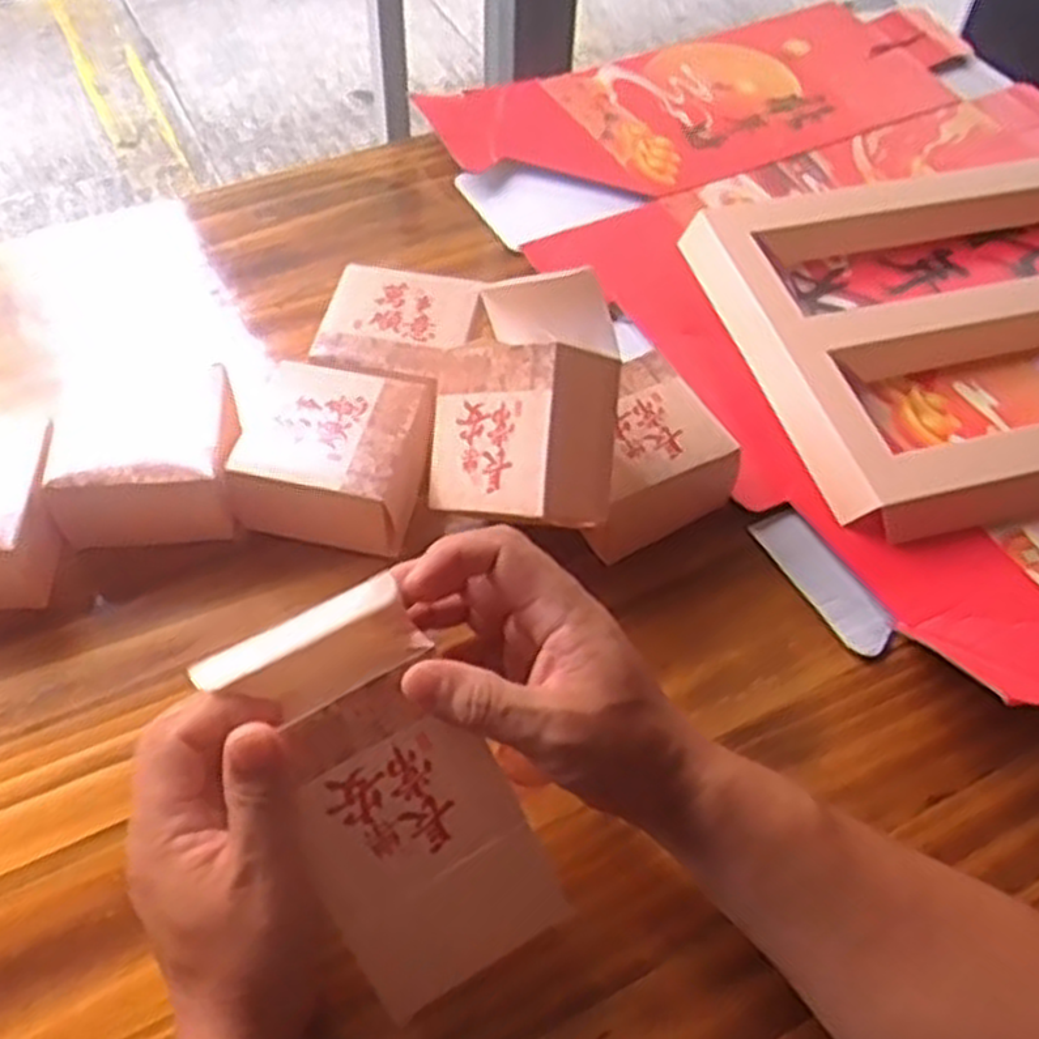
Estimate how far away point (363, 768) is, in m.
0.371
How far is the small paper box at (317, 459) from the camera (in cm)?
53.8
